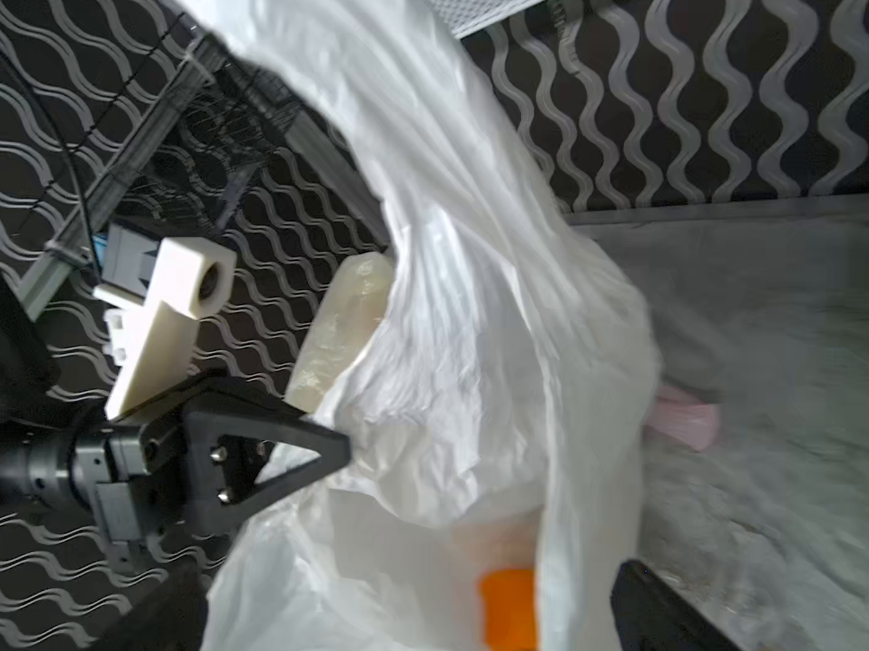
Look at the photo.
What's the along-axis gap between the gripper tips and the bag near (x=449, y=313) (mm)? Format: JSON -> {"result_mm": 116}
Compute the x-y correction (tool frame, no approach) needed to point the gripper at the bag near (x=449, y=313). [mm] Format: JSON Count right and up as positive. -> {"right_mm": 15, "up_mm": 18}
